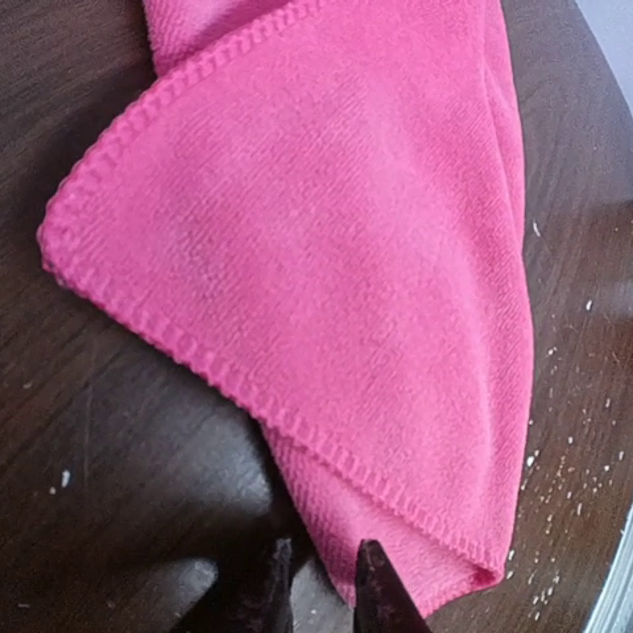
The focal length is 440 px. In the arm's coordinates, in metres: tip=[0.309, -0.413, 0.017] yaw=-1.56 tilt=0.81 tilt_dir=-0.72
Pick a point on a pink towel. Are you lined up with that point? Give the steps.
Pink towel: pixel (298, 216)
Where the gripper would land if it went straight down: (316, 557)
Error right in the picture ≈ -0.010 m
Error up in the picture ≈ 0.076 m
Picture right, in the arm's axes = (cos(yaw), sin(yaw)) = (cos(-1.56), sin(-1.56)) = (0.011, -1.000)
Picture up, in the arm's axes = (-sin(yaw), cos(yaw)) = (1.000, 0.011)
Move = error right · picture right + error up · picture up = -0.010 · (0.011, -1.000) + 0.076 · (1.000, 0.011) = (0.076, 0.011) m
New position = tip + move = (0.309, -0.413) + (0.076, 0.011) = (0.385, -0.402) m
Distance to move = √(0.076² + 0.011²) = 0.077 m
Lined up (within 0.02 m)? 0.077 ≥ 0.02, so no
